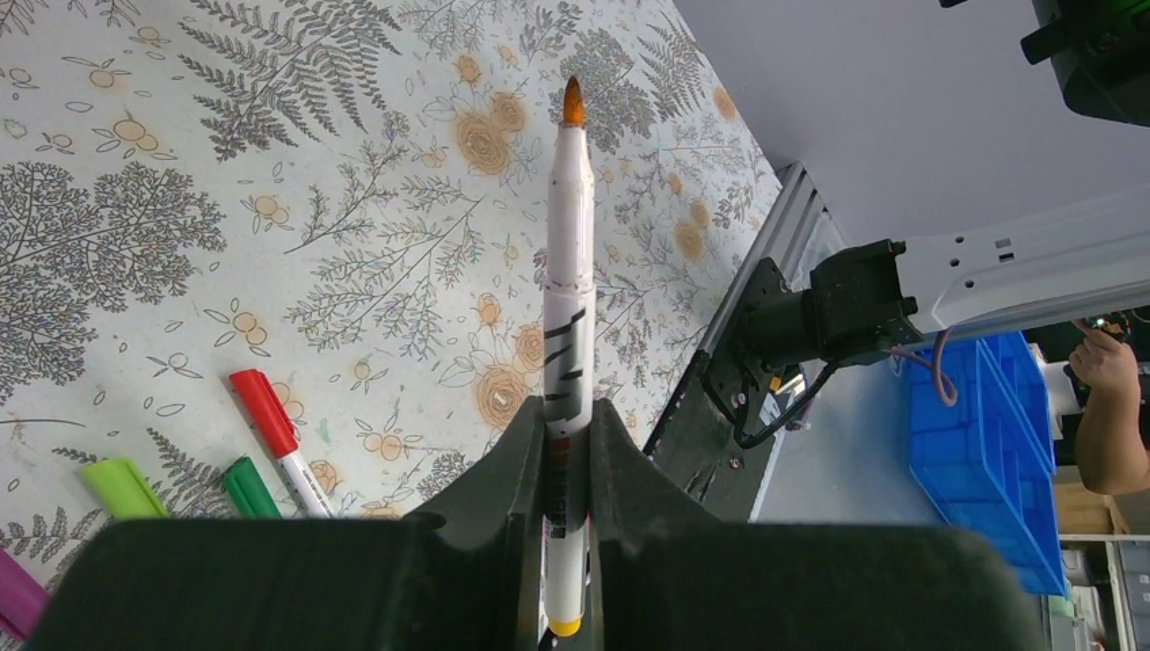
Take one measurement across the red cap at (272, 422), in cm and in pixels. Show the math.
Actual size ≈ 4.1 cm
Endpoints: (243, 370), (290, 452)
Size in pixels = √((290 − 243)² + (452 − 370)²) = 95 px
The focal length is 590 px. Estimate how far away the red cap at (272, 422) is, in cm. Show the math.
Depth = focal length × actual size / size in pixels = 590 × 4.1 / 95 = 25.5 cm
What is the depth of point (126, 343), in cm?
23.5
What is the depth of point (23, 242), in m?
0.22
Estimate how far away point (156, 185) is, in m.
0.26
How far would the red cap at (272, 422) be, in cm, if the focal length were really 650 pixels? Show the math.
Depth = focal length × actual size / size in pixels = 650 × 4.1 / 95 = 28.1 cm
